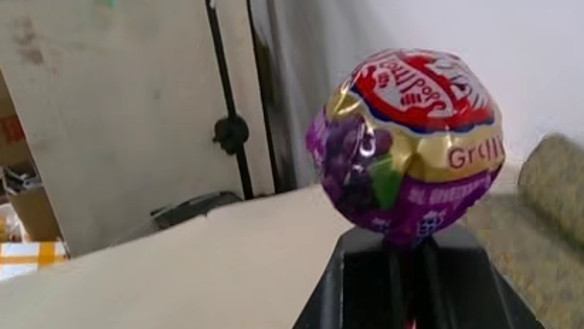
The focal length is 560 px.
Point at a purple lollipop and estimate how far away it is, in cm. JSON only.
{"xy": [411, 148], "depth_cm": 7.0}
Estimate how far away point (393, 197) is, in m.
0.07
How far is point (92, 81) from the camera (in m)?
0.91
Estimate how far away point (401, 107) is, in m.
0.07
